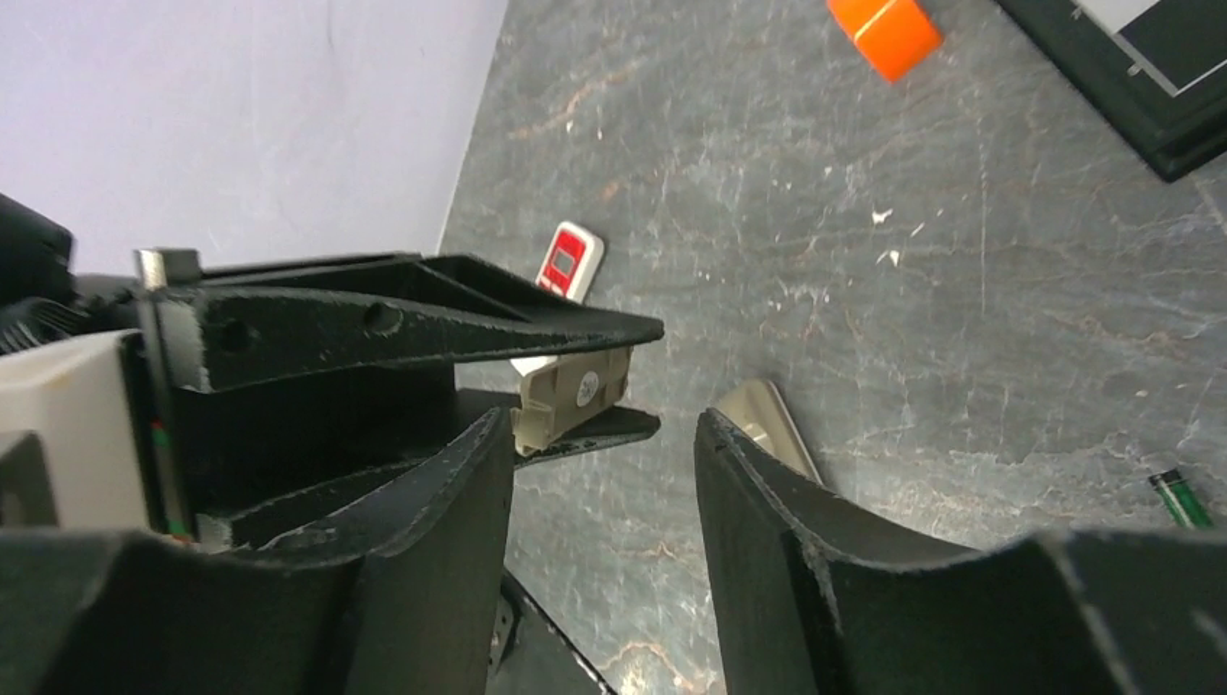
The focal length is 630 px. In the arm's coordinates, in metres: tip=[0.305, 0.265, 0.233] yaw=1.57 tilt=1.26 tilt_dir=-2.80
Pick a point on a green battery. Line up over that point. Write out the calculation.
Green battery: at (1187, 510)
Going straight down, the gripper lands at: (938, 456)
Offset right in the image: about 0.086 m
Offset up in the image: about -0.023 m
Image right, in the arm's axes = (cos(yaw), sin(yaw)) = (cos(1.57), sin(1.57)) = (0.001, 1.000)
Image up, in the arm's axes = (-sin(yaw), cos(yaw)) = (-1.000, 0.001)
Move = offset right * image right + offset up * image up = 0.086 * (0.001, 1.000) + (-0.023) * (-1.000, 0.001) = (0.023, 0.086) m
New position = tip + move = (0.305, 0.265) + (0.023, 0.086) = (0.328, 0.351) m
Length of the move = sqrt(0.023^2 + 0.086^2) = 0.089 m
Lined up before moving (within 0.02 m)? 0.089 >= 0.02, so no
